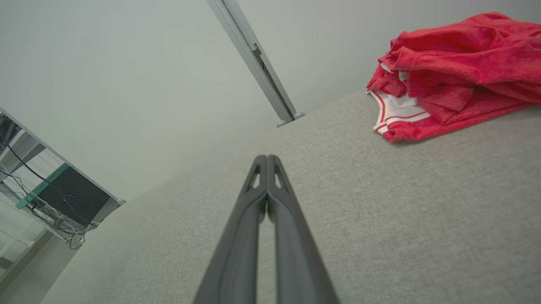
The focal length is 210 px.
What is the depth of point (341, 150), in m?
0.279
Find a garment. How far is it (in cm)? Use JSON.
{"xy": [452, 71], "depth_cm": 18.7}
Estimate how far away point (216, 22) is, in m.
0.588
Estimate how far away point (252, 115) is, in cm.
75.5
